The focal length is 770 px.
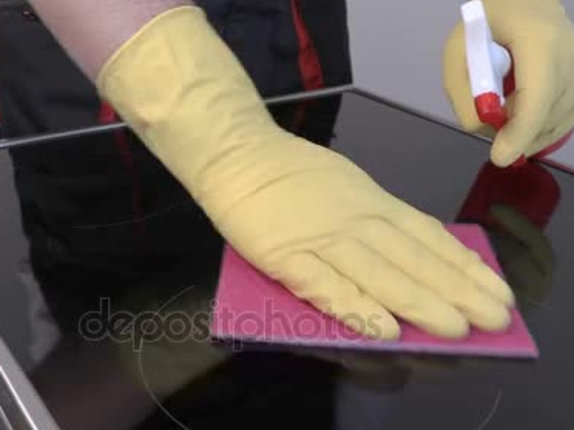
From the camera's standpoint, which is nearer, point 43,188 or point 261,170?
point 261,170

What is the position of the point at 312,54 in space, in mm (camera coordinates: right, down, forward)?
(31, -197, 949)

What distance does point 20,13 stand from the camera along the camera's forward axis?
0.83 meters

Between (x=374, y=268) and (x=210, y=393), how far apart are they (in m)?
0.15

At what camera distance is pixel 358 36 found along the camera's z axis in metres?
1.60

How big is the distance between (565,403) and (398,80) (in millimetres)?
1266

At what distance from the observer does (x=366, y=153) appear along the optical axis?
2.59 ft

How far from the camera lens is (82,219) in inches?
24.6

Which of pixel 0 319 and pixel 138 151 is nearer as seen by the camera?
pixel 0 319

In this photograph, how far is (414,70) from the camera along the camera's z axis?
1.63 m

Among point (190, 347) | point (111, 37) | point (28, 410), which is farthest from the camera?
point (111, 37)

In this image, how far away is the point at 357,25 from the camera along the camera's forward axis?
1.59m

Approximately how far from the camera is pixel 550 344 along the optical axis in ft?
1.59

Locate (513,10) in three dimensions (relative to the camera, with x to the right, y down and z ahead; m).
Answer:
(0.21, -0.19, 0.74)

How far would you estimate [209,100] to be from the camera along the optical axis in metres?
0.56

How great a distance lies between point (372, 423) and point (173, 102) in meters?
0.27

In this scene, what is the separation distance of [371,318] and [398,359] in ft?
0.10

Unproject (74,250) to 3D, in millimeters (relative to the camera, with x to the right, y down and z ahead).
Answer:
(-161, 27, 572)

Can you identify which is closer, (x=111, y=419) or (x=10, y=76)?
(x=111, y=419)

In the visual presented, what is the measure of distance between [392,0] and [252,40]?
0.76 meters

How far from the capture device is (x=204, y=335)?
48 centimetres

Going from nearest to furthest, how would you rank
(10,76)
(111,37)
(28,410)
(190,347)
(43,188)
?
1. (28,410)
2. (190,347)
3. (111,37)
4. (43,188)
5. (10,76)

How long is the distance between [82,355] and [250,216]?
0.52 feet
